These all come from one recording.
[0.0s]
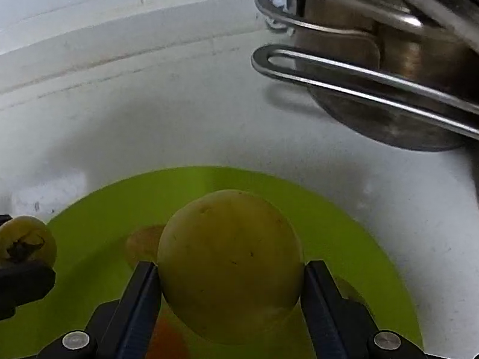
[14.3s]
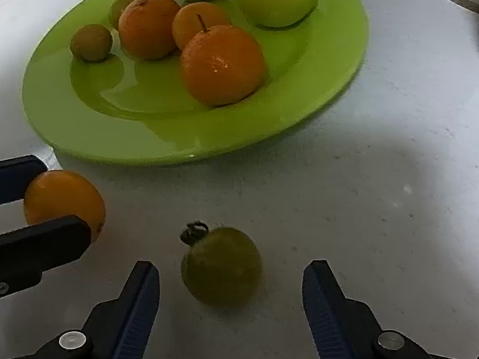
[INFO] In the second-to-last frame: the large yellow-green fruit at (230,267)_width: 4.5 centimetres
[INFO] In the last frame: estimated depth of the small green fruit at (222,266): 11.9 centimetres
